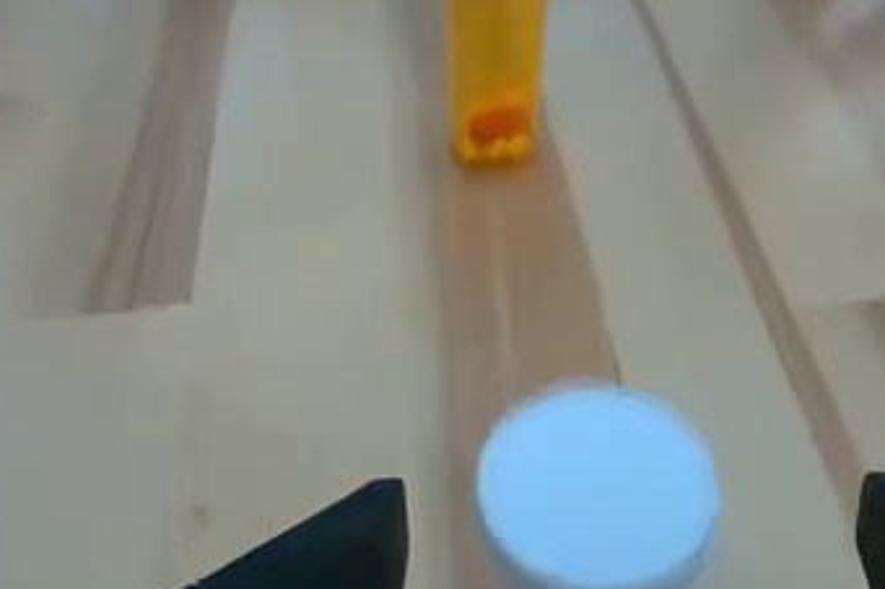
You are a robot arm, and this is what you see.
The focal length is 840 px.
Input: Fingertips to the pink bottle seen at 587,553, what's the distance in mm?
Output: Estimated at 26 millimetres.
